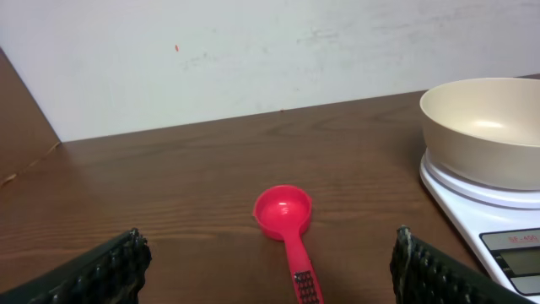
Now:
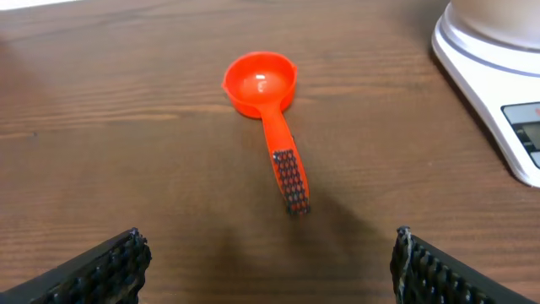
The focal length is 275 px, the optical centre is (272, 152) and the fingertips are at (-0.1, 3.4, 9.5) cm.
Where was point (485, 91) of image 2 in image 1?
[466, 219]
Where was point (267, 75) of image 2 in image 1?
[288, 204]
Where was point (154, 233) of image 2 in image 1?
out of view
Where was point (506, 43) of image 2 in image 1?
[474, 181]
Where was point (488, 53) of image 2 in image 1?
[463, 188]
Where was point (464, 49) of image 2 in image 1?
[444, 183]
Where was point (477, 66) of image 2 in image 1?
[457, 197]
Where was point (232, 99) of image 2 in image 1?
[260, 225]
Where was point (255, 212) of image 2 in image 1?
out of view
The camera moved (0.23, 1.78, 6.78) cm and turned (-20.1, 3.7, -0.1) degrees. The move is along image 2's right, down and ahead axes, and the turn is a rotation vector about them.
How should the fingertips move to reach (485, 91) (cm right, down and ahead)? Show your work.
In image 1: (466, 219)
Lens distortion: small
Corrected for the turn = (466, 219) rotated by (20.1, -3.7, 0.1) degrees = (437, 121)
Shift in x = 437 - 485 = -48 px
Pixels from centre = 437 - 272 = 165 px
Depth = (focal length * move right - pixels from centre * move ahead) / shift = (275 * 0.23 - 165 * 6.78) / (-48) = (63.25 - 1118.7) / (-48) = -1055.45 / (-48) = 22.0 cm
Right of the camera: about 17.3 cm
Down from the camera: about -5.0 cm
Offset = (right, down, depth) - fingertips = (17.3, -5.0, 22.0) - (-0.1, 3.4, 9.5) = (17.4, -8.4, 12.5) cm
Between the fingers? no
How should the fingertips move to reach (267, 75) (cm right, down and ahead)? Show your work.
In image 1: (288, 204)
Lens distortion: small
Corrected for the turn = (288, 204) rotated by (20.1, -3.7, 0.1) degrees = (270, 106)
Shift in y = 106 - 75 = 31 px
Pixels from centre = 106 - 152 = -46 px
Depth = (focal length * move down - pixels from centre * move ahead) / shift = (275 * 1.78 - (-46) * 6.78) / 31 = (489.5 - (-311.88)) / 31 = 801.38 / 31 = 25.9 cm
Right of the camera = (x - centre x) * depth / focal length = (267 - 272) * 25.9 / 275 = -0.5 cm
Down from the camera = (y - centre y) * depth / focal length = (75 - 152) * 25.9 / 275 = -7.3 cm
Offset = (right, down, depth) - fingertips = (-0.5, -7.3, 25.9) - (-0.1, 3.4, 9.5) = (-0.4, -10.7, 16.4) cm
Between the fingers? no
